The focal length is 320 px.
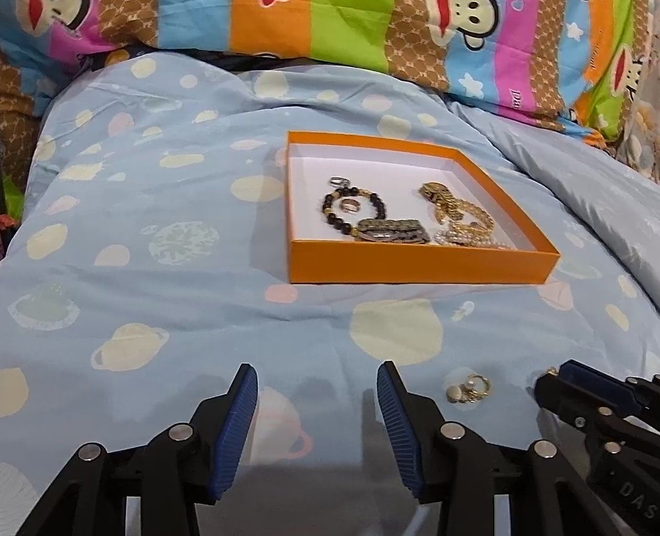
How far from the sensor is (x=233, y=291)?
0.184 m

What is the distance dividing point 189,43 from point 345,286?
0.512 m

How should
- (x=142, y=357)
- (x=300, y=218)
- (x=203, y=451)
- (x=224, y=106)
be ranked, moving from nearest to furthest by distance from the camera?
(x=203, y=451) → (x=142, y=357) → (x=300, y=218) → (x=224, y=106)

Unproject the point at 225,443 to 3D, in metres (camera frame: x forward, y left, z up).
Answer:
(0.074, 0.028, -0.046)

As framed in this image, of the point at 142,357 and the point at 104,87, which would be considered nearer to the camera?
the point at 142,357

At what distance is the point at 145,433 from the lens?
11.3 centimetres

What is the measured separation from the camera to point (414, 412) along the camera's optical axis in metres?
0.087

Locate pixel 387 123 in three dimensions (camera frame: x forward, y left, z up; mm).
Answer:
(426, -82, 206)

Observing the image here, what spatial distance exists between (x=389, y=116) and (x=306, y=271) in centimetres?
33.6

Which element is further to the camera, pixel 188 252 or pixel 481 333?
pixel 188 252

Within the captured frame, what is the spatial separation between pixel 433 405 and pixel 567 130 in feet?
3.066

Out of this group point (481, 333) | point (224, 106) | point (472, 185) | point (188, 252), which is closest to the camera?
point (481, 333)

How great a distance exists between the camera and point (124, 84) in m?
0.400

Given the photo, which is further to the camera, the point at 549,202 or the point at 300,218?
the point at 549,202

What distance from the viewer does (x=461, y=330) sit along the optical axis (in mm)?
178

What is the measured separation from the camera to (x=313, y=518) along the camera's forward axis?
3.84 inches

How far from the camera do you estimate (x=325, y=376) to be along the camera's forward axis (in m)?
0.149

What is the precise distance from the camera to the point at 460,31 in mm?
491

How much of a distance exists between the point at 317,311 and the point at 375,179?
0.191m

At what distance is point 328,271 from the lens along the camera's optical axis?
190 mm

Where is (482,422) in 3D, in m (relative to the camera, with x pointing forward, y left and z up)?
(0.135, -0.077, -0.075)

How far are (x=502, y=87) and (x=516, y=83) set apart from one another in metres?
0.054

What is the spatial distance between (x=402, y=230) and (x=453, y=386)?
0.379 feet
